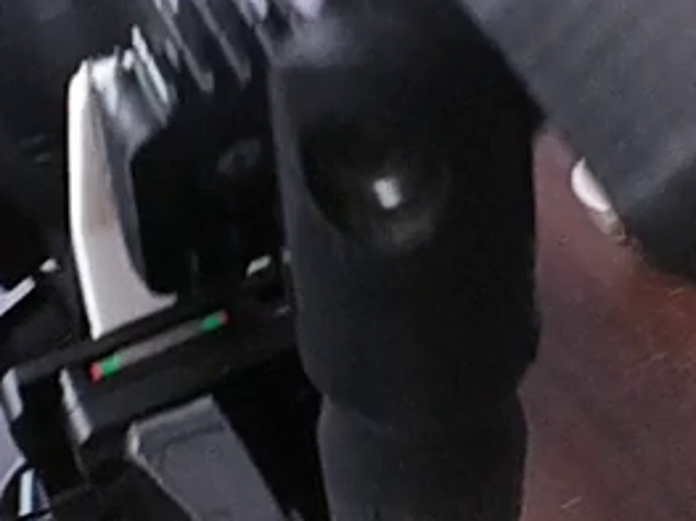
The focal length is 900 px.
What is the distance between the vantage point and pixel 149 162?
117 millimetres

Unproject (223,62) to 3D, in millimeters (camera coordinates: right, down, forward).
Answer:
(-16, -25, 112)

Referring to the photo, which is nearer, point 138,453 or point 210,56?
point 210,56

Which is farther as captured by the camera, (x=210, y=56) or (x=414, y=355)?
(x=210, y=56)

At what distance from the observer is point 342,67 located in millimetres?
65

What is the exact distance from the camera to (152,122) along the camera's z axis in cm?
11.2

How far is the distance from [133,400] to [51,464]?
0.026m

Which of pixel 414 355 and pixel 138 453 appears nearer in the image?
pixel 414 355

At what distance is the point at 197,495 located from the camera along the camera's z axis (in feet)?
0.505

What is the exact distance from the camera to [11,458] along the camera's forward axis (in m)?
0.656

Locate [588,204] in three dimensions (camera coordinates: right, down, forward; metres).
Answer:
(0.168, -0.038, 0.613)

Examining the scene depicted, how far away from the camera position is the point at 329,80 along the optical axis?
0.066m

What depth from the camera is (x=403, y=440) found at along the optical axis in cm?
8.4

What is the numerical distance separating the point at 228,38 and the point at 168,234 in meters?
0.034

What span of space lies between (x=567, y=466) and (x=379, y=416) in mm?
382

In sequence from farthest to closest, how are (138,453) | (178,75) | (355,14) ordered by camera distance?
(138,453) → (178,75) → (355,14)

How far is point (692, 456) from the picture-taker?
40.7 cm

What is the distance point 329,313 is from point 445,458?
2.1 centimetres

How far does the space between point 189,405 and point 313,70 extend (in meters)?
0.109

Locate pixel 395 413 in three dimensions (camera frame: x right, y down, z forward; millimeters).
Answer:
(4, 14, 82)

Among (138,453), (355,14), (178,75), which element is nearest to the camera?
(355,14)

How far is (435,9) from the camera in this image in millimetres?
62
